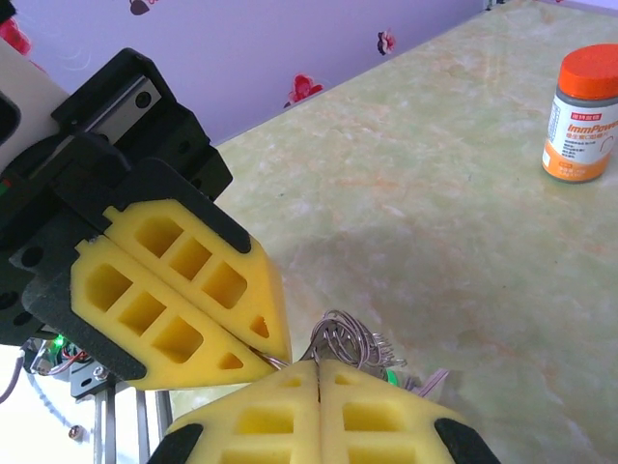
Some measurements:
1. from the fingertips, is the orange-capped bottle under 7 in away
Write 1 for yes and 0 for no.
0
